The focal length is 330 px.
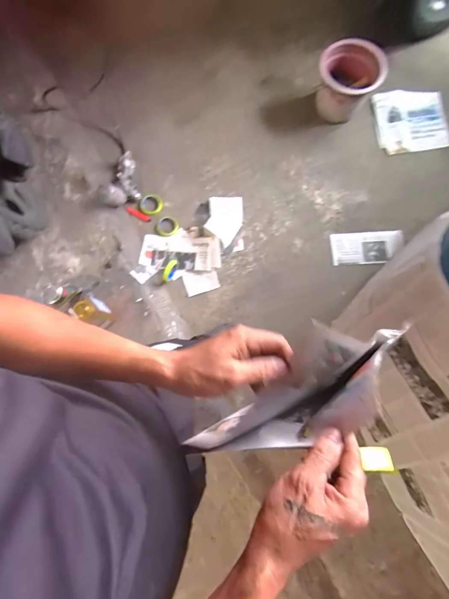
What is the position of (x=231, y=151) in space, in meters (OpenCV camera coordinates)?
(0.033, -0.684, 1.512)

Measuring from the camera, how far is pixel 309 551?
0.26 metres

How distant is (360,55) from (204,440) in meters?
1.75

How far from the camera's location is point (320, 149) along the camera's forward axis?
5.074 ft

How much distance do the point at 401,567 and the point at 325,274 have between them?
114.2cm

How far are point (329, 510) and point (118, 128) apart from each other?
164.7cm

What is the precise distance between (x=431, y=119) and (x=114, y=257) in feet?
5.30

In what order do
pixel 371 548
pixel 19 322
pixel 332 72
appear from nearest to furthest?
pixel 19 322 → pixel 371 548 → pixel 332 72

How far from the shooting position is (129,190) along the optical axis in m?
1.43

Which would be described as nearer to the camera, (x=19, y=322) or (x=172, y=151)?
(x=19, y=322)

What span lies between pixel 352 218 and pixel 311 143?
1.384 ft

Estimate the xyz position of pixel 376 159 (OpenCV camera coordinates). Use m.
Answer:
(0.727, -0.669, 1.566)

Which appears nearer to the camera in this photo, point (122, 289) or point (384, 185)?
point (122, 289)

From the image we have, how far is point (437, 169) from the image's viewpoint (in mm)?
1491

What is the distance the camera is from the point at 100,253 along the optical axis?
1364 mm

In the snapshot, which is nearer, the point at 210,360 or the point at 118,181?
the point at 210,360

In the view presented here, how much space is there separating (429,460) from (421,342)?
24.9 cm

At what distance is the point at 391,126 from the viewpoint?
1.57 metres

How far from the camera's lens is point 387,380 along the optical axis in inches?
28.42

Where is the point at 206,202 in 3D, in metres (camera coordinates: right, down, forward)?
(-0.079, -0.433, 1.455)

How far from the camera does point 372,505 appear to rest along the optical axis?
1234 mm

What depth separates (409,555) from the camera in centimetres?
116.8

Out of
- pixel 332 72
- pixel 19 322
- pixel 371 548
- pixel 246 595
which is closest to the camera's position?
pixel 246 595
